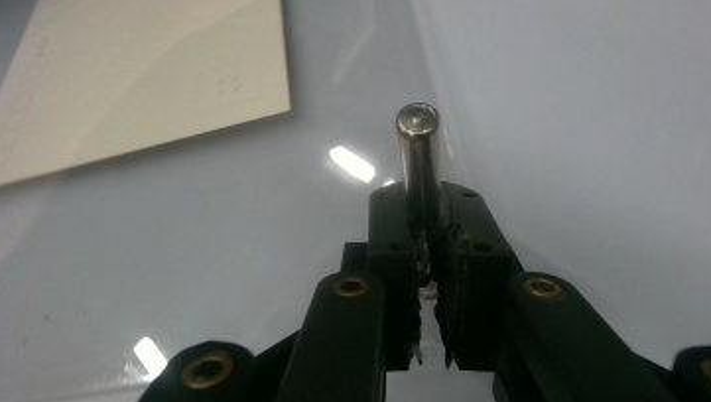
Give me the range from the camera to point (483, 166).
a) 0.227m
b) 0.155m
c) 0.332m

b) 0.155m

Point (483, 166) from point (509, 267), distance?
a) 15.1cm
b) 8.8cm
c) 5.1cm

b) 8.8cm

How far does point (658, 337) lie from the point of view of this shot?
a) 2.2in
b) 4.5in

b) 4.5in

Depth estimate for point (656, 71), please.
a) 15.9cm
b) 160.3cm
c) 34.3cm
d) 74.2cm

a) 15.9cm

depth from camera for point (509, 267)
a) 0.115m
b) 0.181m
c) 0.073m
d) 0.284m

c) 0.073m

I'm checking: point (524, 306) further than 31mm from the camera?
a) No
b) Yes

b) Yes

